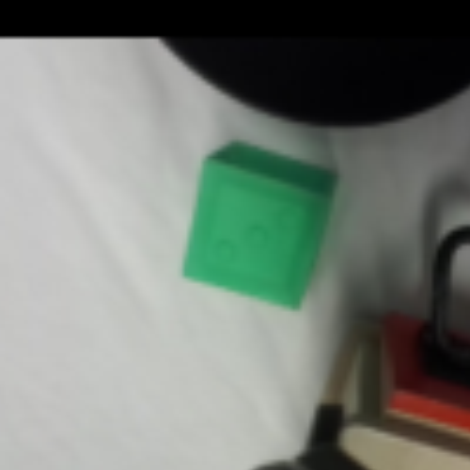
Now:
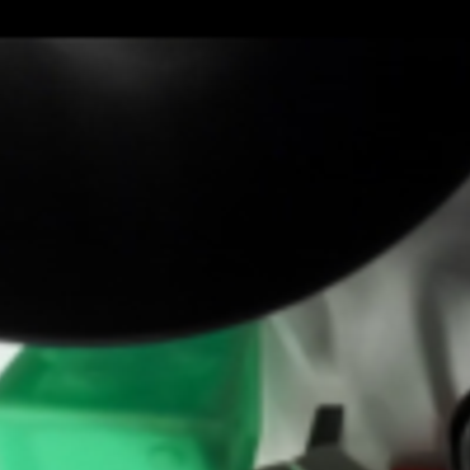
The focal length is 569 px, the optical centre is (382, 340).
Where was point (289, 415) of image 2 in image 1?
[331, 258]
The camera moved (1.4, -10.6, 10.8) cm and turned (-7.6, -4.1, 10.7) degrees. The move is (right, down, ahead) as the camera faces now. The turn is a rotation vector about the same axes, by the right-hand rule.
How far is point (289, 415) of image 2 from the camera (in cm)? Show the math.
Same point in image 1: (331, 258)
Lens distortion: small
With the camera's turn undone = (331, 258) rotated by (7.6, 4.1, -10.7) degrees = (349, 187)
Parallax in y = 187 - 415 = -228 px
Pixels from centre = 187 - 340 = -153 px
Depth = (focal length * move down - pixels from centre * move ahead) / parallax = (569 * (-10.6) - (-153) * 10.8) / (-228) = (-6031.4 - (-1652.4)) / (-228) = -4379 / (-228) = 19.2 cm
